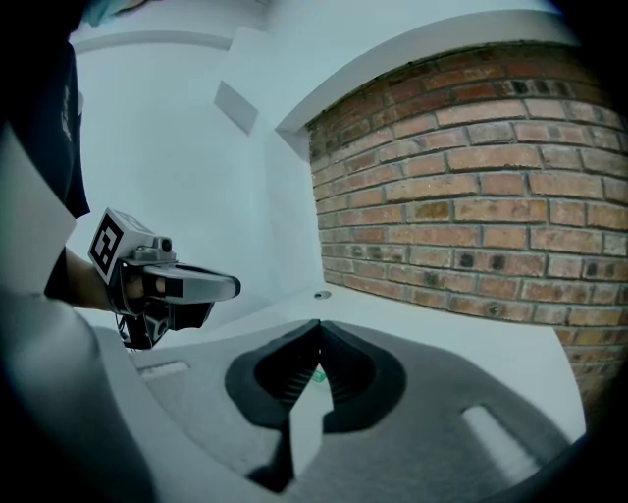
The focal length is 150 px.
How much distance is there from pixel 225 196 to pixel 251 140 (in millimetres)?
276

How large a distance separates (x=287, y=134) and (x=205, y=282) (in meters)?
0.648

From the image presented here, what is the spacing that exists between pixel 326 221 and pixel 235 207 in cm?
38.2

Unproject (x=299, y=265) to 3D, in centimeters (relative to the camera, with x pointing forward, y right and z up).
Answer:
(60.6, -6.9, -6.7)

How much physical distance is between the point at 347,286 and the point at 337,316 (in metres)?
0.179

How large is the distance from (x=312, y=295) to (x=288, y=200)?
379mm

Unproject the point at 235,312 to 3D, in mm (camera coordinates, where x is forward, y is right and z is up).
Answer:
(568, -352, -274)

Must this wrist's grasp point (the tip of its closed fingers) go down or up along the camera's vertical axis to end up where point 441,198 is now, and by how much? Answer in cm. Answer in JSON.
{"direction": "up", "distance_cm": 17.7}

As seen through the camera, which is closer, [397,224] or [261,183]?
[397,224]

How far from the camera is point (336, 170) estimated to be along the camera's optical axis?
509 millimetres

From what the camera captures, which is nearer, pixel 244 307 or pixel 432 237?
pixel 432 237

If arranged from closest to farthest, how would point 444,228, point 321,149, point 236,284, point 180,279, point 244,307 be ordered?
point 180,279
point 236,284
point 444,228
point 321,149
point 244,307

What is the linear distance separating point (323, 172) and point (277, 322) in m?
0.568

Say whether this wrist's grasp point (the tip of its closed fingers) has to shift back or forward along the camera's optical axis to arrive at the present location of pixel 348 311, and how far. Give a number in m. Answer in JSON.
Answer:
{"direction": "forward", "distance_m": 0.325}

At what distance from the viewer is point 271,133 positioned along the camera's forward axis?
48.9 centimetres

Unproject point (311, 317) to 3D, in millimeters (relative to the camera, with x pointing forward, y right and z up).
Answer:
(429, -15, -208)

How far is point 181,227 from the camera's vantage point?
436 millimetres

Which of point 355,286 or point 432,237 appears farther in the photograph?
point 355,286

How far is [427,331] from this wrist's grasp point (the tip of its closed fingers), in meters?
0.358

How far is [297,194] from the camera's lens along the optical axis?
0.579 m

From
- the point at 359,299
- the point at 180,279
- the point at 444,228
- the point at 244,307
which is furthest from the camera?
the point at 244,307

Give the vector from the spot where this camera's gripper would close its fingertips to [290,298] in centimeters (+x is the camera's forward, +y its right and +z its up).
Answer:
(45.9, -9.4, -13.8)

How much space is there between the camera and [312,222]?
0.625 meters

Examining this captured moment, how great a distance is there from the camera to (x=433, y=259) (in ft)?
1.095

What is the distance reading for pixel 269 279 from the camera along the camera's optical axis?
618 millimetres

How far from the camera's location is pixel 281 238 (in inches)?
21.79

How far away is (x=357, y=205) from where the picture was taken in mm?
477
